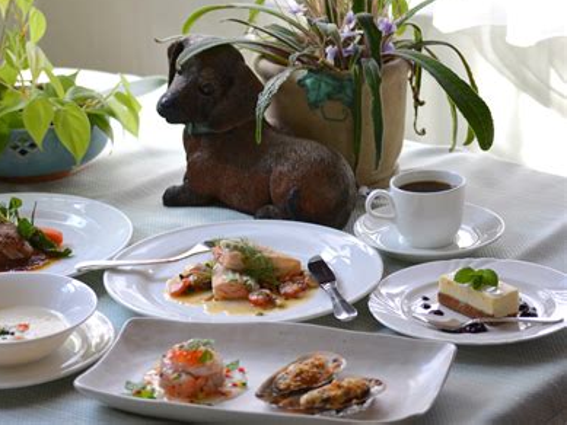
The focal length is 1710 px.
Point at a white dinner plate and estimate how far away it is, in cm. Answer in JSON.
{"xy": [261, 232], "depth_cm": 180.3}
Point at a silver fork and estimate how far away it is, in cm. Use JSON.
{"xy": [465, 323], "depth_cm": 158.3}
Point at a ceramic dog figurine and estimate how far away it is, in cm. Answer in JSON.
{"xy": [238, 152], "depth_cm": 189.9}
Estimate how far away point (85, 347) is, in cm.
157.1
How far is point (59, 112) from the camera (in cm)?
196.7
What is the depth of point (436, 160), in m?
2.046
